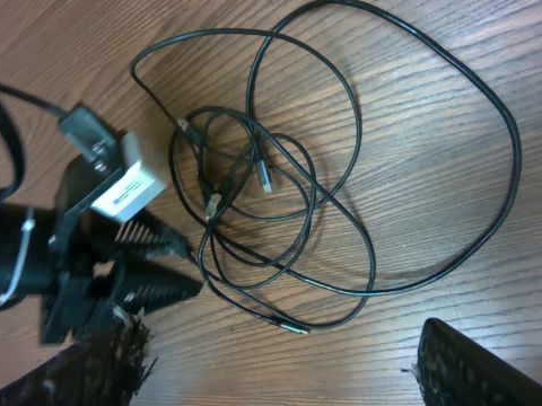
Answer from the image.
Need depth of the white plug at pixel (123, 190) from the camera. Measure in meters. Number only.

0.215

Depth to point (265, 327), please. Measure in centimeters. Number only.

38.4

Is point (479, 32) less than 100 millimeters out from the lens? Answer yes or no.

no

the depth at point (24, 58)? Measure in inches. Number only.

18.5

